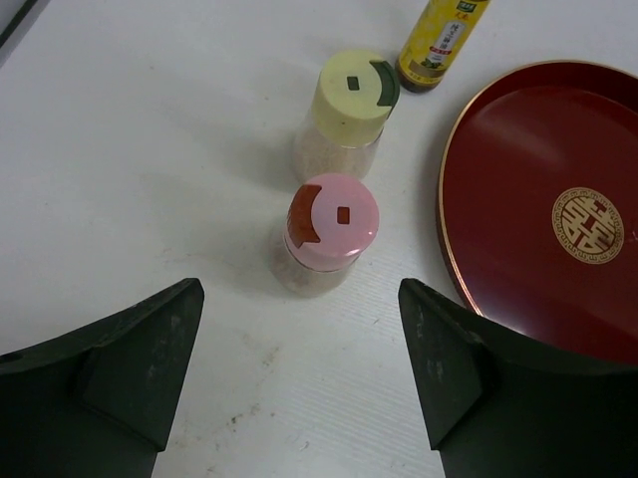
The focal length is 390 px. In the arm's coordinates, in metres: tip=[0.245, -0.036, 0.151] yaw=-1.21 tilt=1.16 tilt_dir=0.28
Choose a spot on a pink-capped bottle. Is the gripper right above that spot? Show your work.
Pink-capped bottle: at (331, 218)
Where the gripper would land: (274, 318)
Error right in the picture ≈ 0.021 m
Error up in the picture ≈ 0.041 m
Picture right, in the arm's axes = (cos(yaw), sin(yaw)) = (cos(-1.21), sin(-1.21)) = (0.353, -0.936)
Picture up, in the arm's axes = (-sin(yaw), cos(yaw)) = (0.936, 0.353)
Move = error right × picture right + error up × picture up = 0.021 × (0.353, -0.936) + 0.041 × (0.936, 0.353) = (0.046, -0.005) m
Target = tip + move = (0.245, -0.036) + (0.046, -0.005) = (0.291, -0.041) m
Distance to move = √(0.046² + (-0.005)²) = 0.046 m
Lined up (within 0.02 m)? 0.046 ≥ 0.02, so no
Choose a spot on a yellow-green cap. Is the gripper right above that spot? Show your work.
Yellow-green cap: at (351, 92)
Where the gripper would land: (274, 318)
Error right in the picture ≈ 0.034 m
Error up in the picture ≈ 0.118 m
Picture right, in the arm's axes = (cos(yaw), sin(yaw)) = (cos(-1.21), sin(-1.21)) = (0.353, -0.936)
Picture up, in the arm's axes = (-sin(yaw), cos(yaw)) = (0.936, 0.353)
Move = error right × picture right + error up × picture up = 0.034 × (0.353, -0.936) + 0.118 × (0.936, 0.353) = (0.122, 0.010) m
Target = tip + move = (0.245, -0.036) + (0.122, 0.010) = (0.367, -0.026) m
Distance to move = √(0.122² + 0.010²) = 0.122 m
Lined up (within 0.02 m)? 0.122 ≥ 0.02, so no
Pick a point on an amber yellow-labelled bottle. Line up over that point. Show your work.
Amber yellow-labelled bottle: at (441, 38)
Where the gripper would land: (274, 318)
Error right in the picture ≈ 0.116 m
Error up in the picture ≈ 0.202 m
Picture right, in the arm's axes = (cos(yaw), sin(yaw)) = (cos(-1.21), sin(-1.21)) = (0.353, -0.936)
Picture up, in the arm's axes = (-sin(yaw), cos(yaw)) = (0.936, 0.353)
Move = error right × picture right + error up × picture up = 0.116 × (0.353, -0.936) + 0.202 × (0.936, 0.353) = (0.230, -0.037) m
Target = tip + move = (0.245, -0.036) + (0.230, -0.037) = (0.475, -0.073) m
Distance to move = √(0.230² + (-0.037)²) = 0.233 m
Lined up before moving (within 0.02 m)? 0.233 ≥ 0.02, so no
